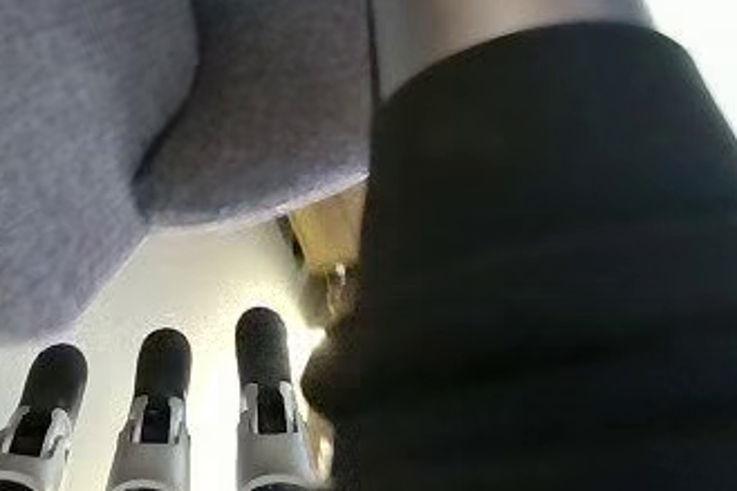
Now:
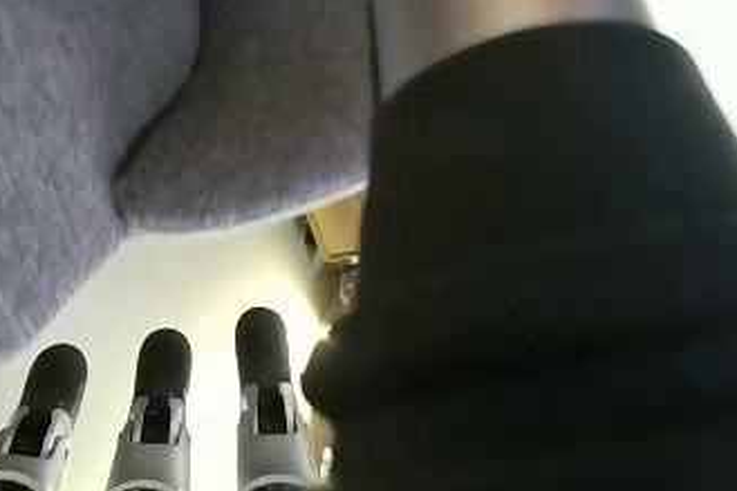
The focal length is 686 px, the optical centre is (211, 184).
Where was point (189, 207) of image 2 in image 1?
[205, 202]
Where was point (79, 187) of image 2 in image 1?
[108, 187]
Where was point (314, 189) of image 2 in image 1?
[317, 183]
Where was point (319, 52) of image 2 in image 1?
[310, 63]
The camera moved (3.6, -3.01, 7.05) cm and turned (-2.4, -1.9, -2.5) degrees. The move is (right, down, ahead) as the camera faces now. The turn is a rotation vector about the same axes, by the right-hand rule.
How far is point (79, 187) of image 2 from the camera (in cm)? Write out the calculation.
In image 1: (108, 187)
Lens distortion: small
With the camera's turn undone = (108, 187) rotated by (2.4, 1.9, 2.5) degrees = (132, 154)
Parallax in x = 132 - 79 = 53 px
Pixels from centre = 132 - 211 = -79 px
Depth = (focal length · move right - pixels from centre · move ahead) / parallax = (686 · 3.6 - (-79) · 7.05) / 53 = (2469.6 - (-556.95)) / 53 = 3026.55 / 53 = 57.1 cm
